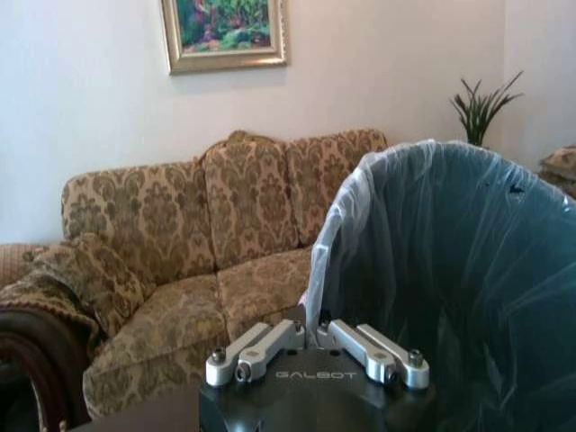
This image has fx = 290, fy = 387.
### Is it the spot at pixel [213, 269] or the spot at pixel [517, 181] that's closer to the camera?
1: the spot at pixel [517, 181]
2: the spot at pixel [213, 269]
1

### Is it the spot at pixel [364, 312] or the spot at pixel [193, 22] that's closer to the camera?
1: the spot at pixel [193, 22]
2: the spot at pixel [364, 312]
2

### Is it the spot at pixel [383, 199] or the spot at pixel [244, 89] that's closer to the camera?
1: the spot at pixel [244, 89]
2: the spot at pixel [383, 199]
2

### If I'm looking through this camera, how far away is the spot at pixel [159, 124]?
1: 6 ft
2: 4 ft
1

